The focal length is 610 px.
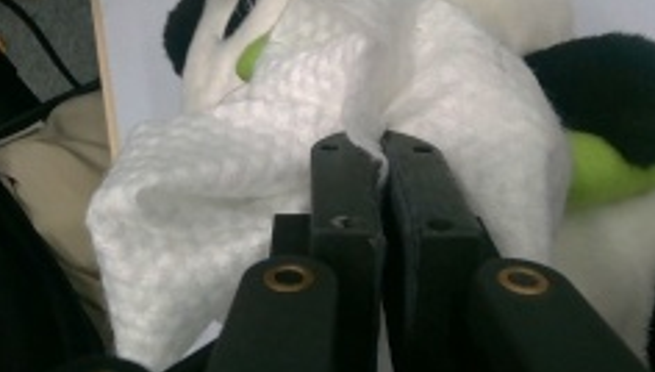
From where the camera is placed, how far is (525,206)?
0.112 meters

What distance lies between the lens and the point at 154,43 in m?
0.301

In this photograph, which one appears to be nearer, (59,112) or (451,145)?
(451,145)

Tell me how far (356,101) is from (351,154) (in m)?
0.019

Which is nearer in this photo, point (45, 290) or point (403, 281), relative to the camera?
point (403, 281)

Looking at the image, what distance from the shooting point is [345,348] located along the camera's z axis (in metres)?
0.086

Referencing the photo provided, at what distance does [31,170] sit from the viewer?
0.394m

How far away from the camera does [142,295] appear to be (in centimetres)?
11.4

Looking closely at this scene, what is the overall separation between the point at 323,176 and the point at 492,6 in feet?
0.321

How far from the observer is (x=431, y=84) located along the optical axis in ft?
0.437

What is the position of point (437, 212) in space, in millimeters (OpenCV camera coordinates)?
(15, 4, 85)

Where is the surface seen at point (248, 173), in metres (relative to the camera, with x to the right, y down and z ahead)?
(-0.016, -0.003, 0.120)

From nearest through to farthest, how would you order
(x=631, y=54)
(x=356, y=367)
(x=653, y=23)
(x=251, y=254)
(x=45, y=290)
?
(x=356, y=367) < (x=251, y=254) < (x=631, y=54) < (x=653, y=23) < (x=45, y=290)

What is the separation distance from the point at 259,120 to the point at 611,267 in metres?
0.088

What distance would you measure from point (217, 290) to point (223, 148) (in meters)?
0.028

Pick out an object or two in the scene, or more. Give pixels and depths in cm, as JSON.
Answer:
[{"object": "white wipe", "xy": [320, 70], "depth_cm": 12.9}]

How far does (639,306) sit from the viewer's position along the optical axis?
0.141m

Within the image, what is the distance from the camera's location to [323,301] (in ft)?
0.234
